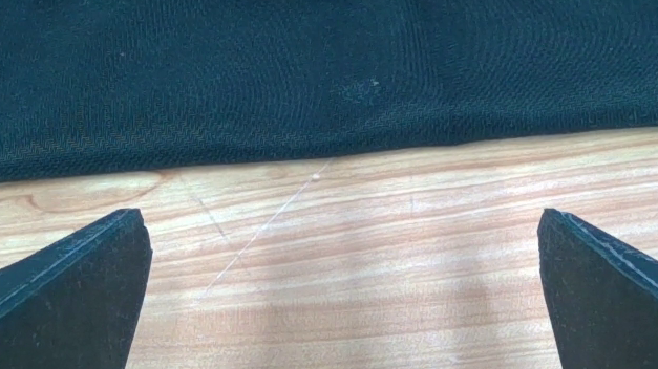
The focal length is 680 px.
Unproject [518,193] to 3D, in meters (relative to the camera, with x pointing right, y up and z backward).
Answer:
(0.063, -0.003, -0.224)

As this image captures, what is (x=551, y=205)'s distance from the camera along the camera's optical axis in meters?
0.222

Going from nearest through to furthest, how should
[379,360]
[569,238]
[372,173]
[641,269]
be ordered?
[641,269], [569,238], [379,360], [372,173]

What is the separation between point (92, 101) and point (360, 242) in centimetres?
10.1

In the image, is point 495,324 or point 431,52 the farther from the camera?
point 431,52

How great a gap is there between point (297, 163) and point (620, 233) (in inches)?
4.26

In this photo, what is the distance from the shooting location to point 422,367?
203 millimetres

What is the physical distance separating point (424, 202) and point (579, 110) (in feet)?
0.199

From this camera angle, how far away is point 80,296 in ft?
0.377

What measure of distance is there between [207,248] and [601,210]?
129 millimetres

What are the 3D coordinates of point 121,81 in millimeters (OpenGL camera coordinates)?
(-70, 35, -230)

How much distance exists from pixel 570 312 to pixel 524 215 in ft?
0.311

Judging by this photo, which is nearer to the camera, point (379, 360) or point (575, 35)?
point (379, 360)

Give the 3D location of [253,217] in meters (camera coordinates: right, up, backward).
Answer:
(-0.024, -0.011, -0.223)

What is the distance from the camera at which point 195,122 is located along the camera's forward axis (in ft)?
0.734

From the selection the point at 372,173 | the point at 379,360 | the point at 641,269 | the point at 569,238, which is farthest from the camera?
the point at 372,173

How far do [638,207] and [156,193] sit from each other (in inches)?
6.28

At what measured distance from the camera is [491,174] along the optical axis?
8.91 inches

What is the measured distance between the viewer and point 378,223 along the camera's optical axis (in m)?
0.221

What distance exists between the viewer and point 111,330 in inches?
5.12

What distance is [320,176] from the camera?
0.228 m

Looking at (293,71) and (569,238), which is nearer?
(569,238)

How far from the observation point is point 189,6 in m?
0.241
